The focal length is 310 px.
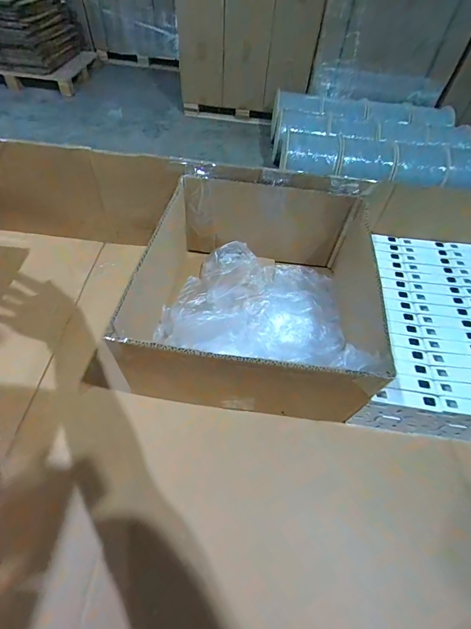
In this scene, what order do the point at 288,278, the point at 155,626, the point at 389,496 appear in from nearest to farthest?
the point at 155,626 < the point at 389,496 < the point at 288,278

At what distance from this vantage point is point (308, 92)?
2.29 meters

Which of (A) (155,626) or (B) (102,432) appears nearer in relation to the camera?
(A) (155,626)

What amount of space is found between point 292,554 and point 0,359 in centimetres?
47.3

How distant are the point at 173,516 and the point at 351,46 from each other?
2612 millimetres

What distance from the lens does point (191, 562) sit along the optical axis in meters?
0.34

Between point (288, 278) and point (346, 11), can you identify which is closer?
point (288, 278)

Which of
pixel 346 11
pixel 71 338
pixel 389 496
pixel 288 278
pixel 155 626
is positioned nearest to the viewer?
pixel 155 626

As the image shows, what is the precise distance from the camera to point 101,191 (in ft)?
1.75

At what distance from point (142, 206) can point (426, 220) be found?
0.64 metres

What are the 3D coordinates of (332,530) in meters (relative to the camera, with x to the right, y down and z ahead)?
(0.122, 0.270, 0.389)

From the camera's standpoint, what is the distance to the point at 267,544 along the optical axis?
389 millimetres

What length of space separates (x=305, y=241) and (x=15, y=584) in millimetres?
591

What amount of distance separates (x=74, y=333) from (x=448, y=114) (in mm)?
2241

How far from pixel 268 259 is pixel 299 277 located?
0.244 feet

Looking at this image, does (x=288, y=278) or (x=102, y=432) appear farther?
(x=288, y=278)

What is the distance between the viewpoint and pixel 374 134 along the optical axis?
194.8 centimetres

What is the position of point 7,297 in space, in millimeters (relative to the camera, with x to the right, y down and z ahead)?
(-384, -29, 525)

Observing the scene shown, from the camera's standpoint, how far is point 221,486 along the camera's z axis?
0.42m

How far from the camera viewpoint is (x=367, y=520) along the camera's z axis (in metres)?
0.39

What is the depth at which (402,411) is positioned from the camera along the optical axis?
0.38 m

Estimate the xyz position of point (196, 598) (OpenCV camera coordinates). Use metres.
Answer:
(-0.040, 0.291, 0.319)

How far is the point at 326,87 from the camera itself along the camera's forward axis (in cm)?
220.9
